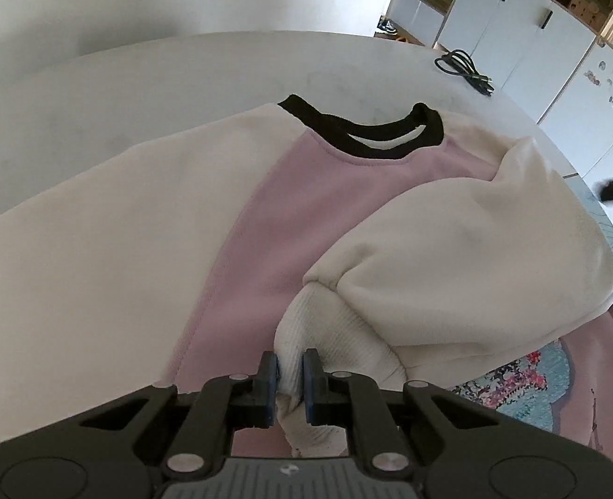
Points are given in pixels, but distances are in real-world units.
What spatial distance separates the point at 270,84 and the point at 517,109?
35.9 cm

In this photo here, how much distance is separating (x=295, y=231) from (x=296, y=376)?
0.103m

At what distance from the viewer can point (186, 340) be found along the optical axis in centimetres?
16.1

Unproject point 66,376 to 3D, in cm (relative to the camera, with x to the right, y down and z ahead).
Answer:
(-11.9, 6.1, 13.6)

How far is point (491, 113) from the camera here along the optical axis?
0.370 m

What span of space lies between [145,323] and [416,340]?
138 millimetres

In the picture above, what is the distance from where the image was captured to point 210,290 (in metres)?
0.178

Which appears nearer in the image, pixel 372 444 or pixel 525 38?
pixel 372 444

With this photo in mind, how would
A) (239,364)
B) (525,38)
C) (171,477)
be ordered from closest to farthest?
(171,477), (239,364), (525,38)

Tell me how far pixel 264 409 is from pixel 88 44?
99.9 centimetres

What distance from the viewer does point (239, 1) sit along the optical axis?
0.771m

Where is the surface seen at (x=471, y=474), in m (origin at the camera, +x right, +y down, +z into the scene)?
(0.032, 0.042, 0.051)

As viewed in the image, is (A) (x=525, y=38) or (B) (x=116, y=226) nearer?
(B) (x=116, y=226)

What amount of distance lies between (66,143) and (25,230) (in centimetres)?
8.1

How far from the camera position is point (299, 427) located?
0.125 m

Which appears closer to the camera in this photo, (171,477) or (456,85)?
(171,477)

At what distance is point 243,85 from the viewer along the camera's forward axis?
0.925ft

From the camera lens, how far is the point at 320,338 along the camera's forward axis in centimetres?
15.0

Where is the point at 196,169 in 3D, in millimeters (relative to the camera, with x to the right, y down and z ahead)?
(-72, -54, 221)

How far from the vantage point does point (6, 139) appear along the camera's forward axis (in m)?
0.205

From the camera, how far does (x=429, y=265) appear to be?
184 millimetres

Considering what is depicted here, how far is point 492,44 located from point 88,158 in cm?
226.6

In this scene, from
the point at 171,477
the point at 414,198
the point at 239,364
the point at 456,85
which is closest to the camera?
the point at 171,477
